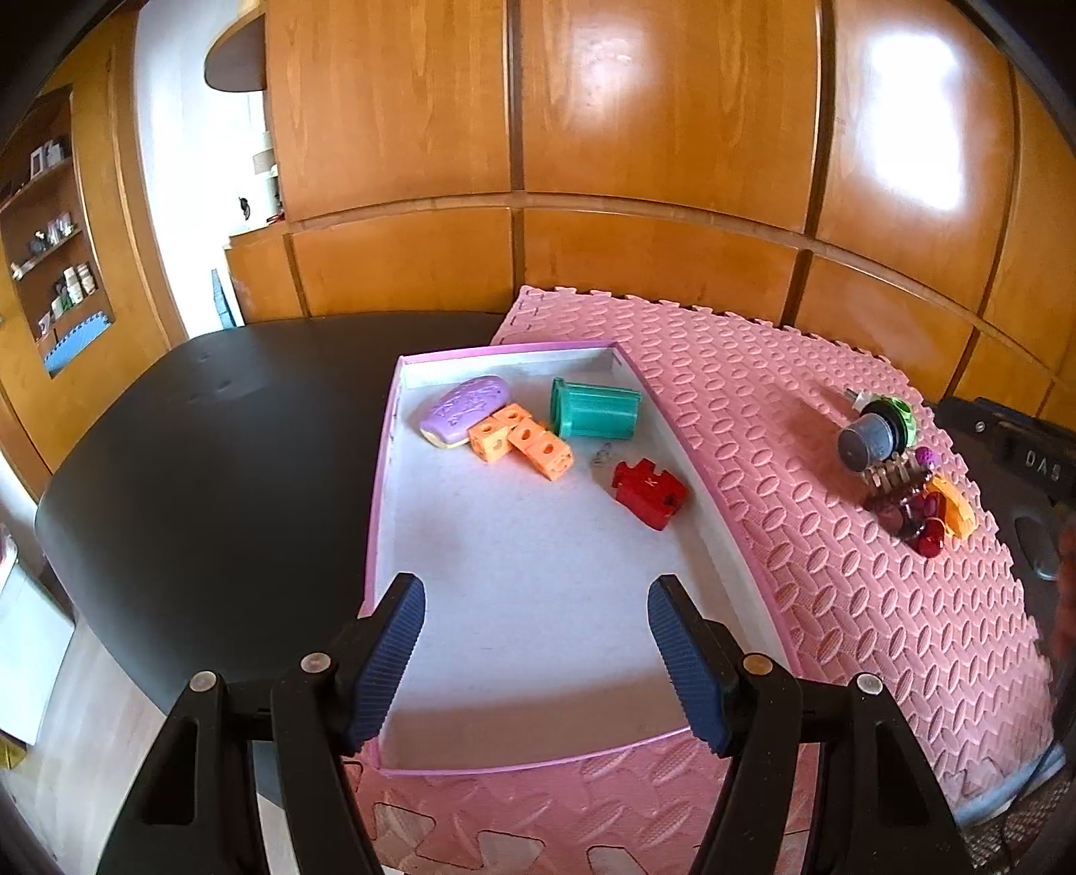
Tell me the distance from the camera to the shallow pink-rimmed box. No need to be exact.

21 centimetres

How long does the red puzzle-shaped block measure from end to end? No need to be exact.

5 centimetres

how far away is the red puzzle-shaped block from the camera in this shot
No need to be exact.

24 centimetres

